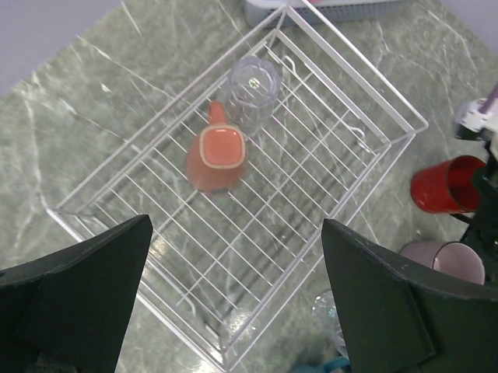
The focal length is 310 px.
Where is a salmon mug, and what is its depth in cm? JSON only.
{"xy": [216, 158], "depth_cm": 32.4}
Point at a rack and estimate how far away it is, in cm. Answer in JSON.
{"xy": [226, 252], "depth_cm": 45.9}
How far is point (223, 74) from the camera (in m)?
0.496
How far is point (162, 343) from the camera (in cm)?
42.2
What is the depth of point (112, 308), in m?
0.108
